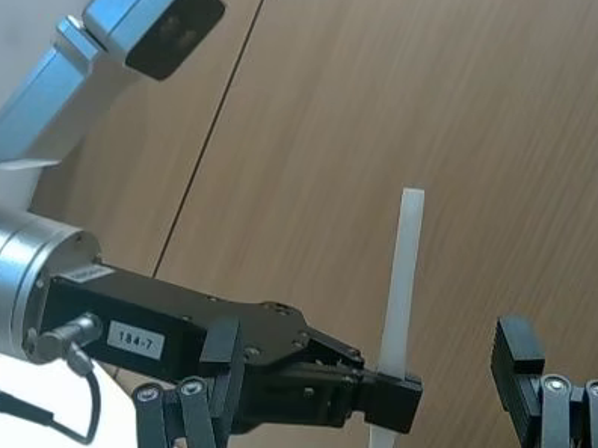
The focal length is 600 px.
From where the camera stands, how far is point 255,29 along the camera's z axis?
2.858 ft

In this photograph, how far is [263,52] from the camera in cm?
85.0

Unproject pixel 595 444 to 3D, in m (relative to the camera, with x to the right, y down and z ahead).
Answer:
(0.070, 0.052, 0.133)

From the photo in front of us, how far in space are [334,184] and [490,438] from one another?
33.2 centimetres

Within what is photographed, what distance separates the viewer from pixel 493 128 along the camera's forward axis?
22.61 inches

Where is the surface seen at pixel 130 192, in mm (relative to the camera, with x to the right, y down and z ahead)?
(-290, -54, 1046)

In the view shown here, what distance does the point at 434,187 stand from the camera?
0.610 meters

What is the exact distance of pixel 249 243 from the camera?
793 mm

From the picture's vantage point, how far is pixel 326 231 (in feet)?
2.304

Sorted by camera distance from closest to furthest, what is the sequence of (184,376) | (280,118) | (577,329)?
(184,376), (577,329), (280,118)

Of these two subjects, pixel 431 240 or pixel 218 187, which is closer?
pixel 431 240

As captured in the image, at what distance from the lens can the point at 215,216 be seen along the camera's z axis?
85.6 cm

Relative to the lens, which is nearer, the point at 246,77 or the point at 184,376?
the point at 184,376

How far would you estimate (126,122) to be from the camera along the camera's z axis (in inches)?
43.62

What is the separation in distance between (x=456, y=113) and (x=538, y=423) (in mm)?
499

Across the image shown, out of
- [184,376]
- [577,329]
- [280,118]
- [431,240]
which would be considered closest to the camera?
[184,376]

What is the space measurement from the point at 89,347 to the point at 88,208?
97.7 centimetres

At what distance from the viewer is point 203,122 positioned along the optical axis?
0.926 m

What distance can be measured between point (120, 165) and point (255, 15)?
388mm

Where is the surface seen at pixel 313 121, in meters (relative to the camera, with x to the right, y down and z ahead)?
(0.019, -0.128, 0.751)

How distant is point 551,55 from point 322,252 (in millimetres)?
322

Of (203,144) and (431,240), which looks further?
(203,144)

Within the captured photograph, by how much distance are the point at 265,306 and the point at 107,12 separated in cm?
13.7
